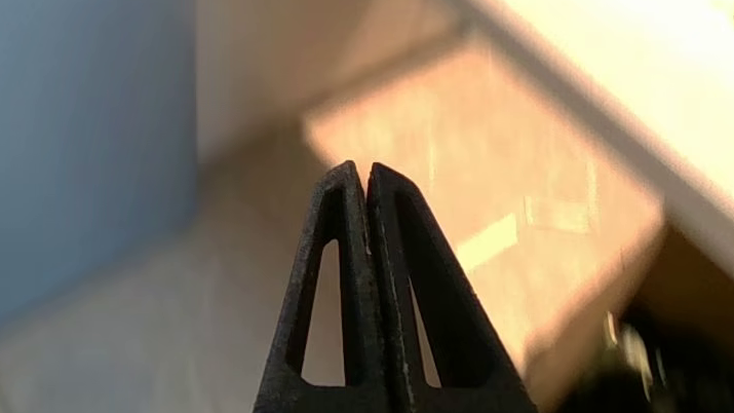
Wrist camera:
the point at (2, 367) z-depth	118.7 cm
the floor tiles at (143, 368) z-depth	124.1 cm
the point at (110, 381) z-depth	121.8 cm
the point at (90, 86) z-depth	92.6 cm
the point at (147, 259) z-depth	133.6 cm
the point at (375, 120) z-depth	166.1 cm
